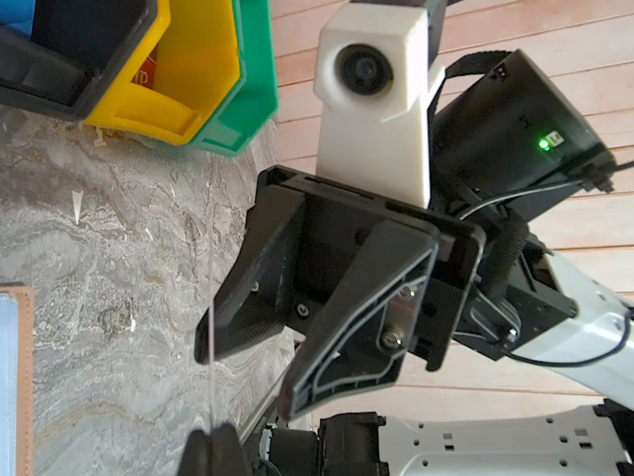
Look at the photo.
Q1. which one is more distant point (108, 95) or point (147, 345)
A. point (108, 95)
B. point (147, 345)
A1. B.

Q2. Tell me how far into the scene point (41, 275) sits, measured from the camera.
A. 8.1 inches
B. 14.0 inches
A2. A.

Q3. What's the range from the camera to point (588, 332)?
A. 8.7 inches
B. 19.1 inches
C. 5.8 inches
D. 12.9 inches
A3. D.

Q4. How far off is point (534, 327) from whoever took this picture?
A. 24.2 inches
B. 5.7 inches
C. 11.7 inches
A4. C.

Q5. Is point (70, 146) or is point (491, 30) the farther one from the camera?
A. point (491, 30)
B. point (70, 146)
A5. A.

